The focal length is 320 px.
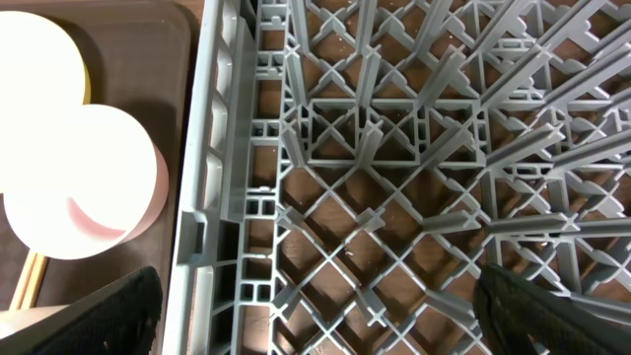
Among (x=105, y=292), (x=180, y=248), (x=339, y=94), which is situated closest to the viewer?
(x=105, y=292)

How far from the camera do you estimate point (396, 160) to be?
0.898ft

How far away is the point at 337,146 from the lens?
281 mm

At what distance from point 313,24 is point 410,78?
0.106m

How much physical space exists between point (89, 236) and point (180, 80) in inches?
6.30

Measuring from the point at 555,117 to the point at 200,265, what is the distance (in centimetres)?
29.8

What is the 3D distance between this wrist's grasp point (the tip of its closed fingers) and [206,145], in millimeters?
130

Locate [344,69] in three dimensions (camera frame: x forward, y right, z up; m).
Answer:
(0.296, 0.030, 0.098)

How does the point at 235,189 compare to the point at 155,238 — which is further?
the point at 155,238

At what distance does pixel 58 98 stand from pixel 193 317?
0.860 ft

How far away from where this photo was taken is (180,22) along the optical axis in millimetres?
321

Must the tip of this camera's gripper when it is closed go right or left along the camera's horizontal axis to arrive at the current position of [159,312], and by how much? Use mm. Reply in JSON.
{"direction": "left", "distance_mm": 46}

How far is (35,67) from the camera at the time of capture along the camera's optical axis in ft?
1.041

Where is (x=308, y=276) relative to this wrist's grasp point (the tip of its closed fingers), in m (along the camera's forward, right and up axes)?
(0.161, -0.003, -0.045)

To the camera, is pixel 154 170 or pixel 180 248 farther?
pixel 154 170

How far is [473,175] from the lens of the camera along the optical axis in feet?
0.867

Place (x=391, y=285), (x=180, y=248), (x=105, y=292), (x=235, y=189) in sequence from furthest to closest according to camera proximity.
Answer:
(x=391, y=285)
(x=235, y=189)
(x=180, y=248)
(x=105, y=292)

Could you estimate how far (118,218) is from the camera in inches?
11.03

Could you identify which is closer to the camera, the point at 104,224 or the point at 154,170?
the point at 154,170

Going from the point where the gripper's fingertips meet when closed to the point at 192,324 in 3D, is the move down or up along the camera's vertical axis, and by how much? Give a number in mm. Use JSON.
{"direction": "down", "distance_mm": 58}

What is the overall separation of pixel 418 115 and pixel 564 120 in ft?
0.388

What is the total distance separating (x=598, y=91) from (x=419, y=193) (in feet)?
0.572

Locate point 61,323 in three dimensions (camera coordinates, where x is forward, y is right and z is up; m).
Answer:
(0.061, -0.049, -0.029)

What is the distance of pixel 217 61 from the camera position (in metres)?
0.210

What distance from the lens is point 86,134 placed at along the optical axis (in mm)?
268

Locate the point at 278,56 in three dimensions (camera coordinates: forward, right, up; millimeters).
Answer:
(293, -31, 109)

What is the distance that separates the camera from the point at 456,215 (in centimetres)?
18.8
